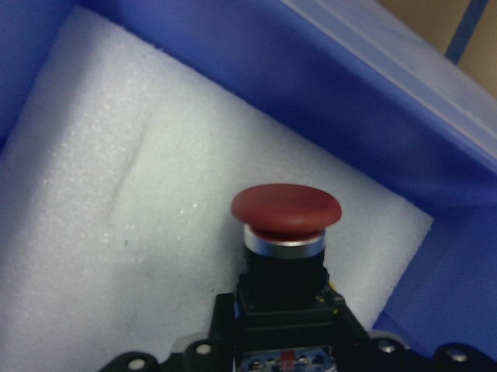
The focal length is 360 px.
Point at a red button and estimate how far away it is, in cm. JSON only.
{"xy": [280, 211], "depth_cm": 12.1}
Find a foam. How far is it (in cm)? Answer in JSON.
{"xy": [130, 153], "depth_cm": 12.9}
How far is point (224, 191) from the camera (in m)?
0.140
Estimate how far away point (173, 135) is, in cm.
13.2
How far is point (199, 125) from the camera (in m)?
0.134
